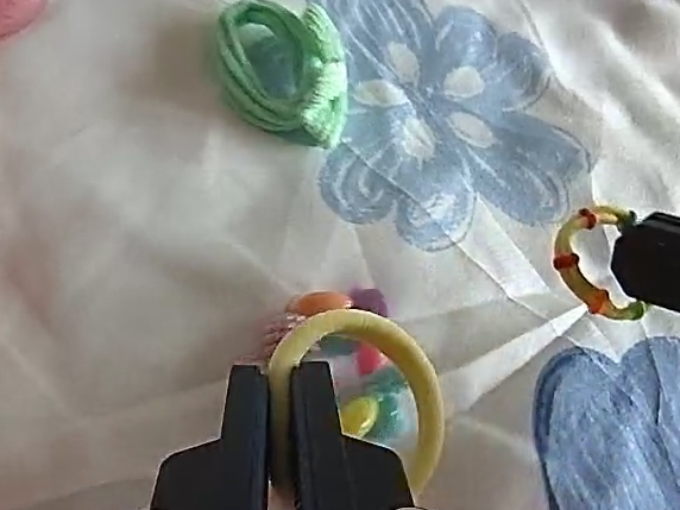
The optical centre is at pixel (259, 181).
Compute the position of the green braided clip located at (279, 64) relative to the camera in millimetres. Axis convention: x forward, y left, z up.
(215, -1, 40)

